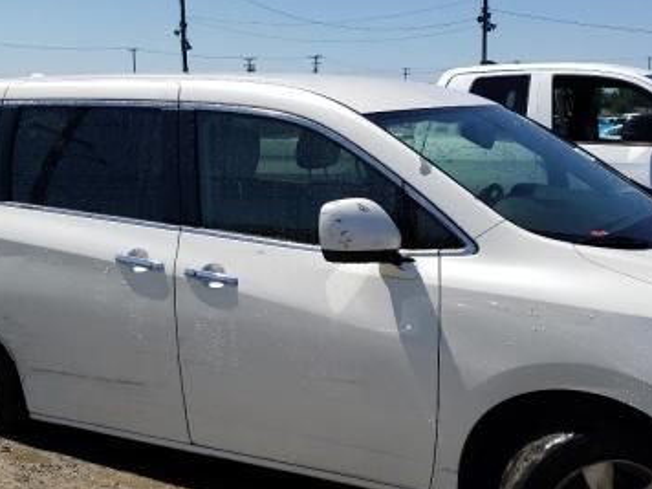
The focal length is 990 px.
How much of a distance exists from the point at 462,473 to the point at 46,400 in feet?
6.89

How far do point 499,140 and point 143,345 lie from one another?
67.1 inches

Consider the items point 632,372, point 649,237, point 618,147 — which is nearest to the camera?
point 632,372

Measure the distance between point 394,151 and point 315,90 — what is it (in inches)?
19.7

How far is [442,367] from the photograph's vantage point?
338 cm

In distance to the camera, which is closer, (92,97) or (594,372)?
(594,372)

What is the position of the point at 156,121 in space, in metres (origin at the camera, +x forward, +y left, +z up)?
(4.21, 0.70, 0.51)

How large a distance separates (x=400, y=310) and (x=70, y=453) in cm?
217

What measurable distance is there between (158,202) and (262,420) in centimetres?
102

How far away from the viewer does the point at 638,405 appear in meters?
3.05

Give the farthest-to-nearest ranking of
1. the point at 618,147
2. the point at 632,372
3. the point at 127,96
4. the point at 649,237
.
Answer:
the point at 618,147 → the point at 127,96 → the point at 649,237 → the point at 632,372

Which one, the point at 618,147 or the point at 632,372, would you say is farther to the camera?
the point at 618,147

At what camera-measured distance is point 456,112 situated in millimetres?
4199

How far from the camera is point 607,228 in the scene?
3.63m

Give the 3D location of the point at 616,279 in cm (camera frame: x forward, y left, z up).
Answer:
(320, -95, -11)

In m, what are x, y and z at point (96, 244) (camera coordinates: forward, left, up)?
(4.25, 0.97, 0.00)

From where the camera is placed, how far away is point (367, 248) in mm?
3386

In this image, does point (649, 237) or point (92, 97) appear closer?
point (649, 237)

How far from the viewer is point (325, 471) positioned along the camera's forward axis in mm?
3741

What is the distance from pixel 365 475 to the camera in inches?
143

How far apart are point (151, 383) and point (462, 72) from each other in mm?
4853

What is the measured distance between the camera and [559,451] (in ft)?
10.4

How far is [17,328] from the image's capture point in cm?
457
